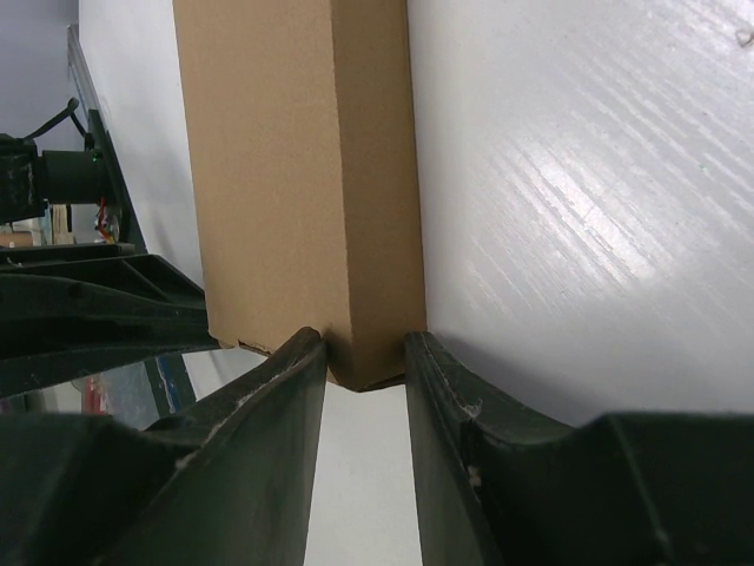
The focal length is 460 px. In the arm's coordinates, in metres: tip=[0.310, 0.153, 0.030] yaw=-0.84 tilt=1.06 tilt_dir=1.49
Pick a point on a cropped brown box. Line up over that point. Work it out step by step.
Cropped brown box: at (297, 87)
Going straight down, the gripper lands at: (366, 337)
Offset right in the picture: about -0.022 m
Offset up in the picture: about 0.079 m
Picture right, in the arm's axes = (cos(yaw), sin(yaw)) = (cos(-0.84), sin(-0.84)) = (0.667, -0.745)
Picture up, in the arm's axes = (-sin(yaw), cos(yaw)) = (0.745, 0.667)
Move = offset right * picture right + offset up * picture up = -0.022 * (0.667, -0.745) + 0.079 * (0.745, 0.667) = (0.044, 0.069) m
Target = tip + move = (0.310, 0.153) + (0.044, 0.069) = (0.354, 0.222) m
Length of the move = sqrt(0.044^2 + 0.069^2) = 0.082 m
Lined up before moving (within 0.02 m)? 0.082 >= 0.02, so no
